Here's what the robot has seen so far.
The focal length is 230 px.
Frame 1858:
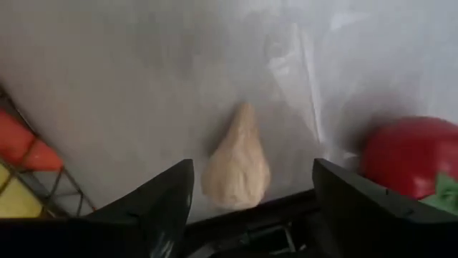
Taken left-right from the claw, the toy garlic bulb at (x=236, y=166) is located 0.8 cm left.
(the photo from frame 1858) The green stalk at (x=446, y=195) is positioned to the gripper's right.
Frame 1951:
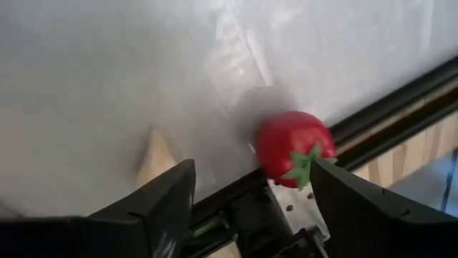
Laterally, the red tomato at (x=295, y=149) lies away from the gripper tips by 4.2 cm right.
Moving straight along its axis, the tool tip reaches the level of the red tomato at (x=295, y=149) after 8.4 cm.
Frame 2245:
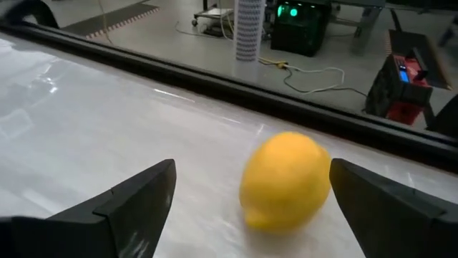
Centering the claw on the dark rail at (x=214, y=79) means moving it 3.1 cm left and 1.8 cm up.
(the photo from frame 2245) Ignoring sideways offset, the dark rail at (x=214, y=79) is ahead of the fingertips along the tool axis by 16.2 cm.
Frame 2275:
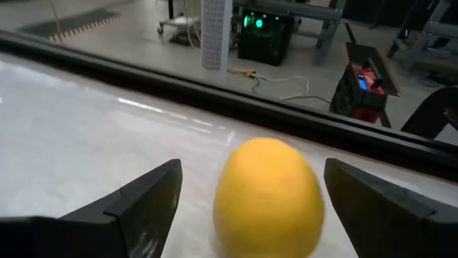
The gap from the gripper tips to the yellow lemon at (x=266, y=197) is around 1.6 cm.
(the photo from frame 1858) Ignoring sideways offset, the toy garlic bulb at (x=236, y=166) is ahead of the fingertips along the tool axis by 3.1 cm.
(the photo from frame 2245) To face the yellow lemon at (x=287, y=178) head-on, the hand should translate 1.9 cm right and 1.3 cm down.
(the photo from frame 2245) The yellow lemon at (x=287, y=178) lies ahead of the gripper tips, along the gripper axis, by 1.3 cm.
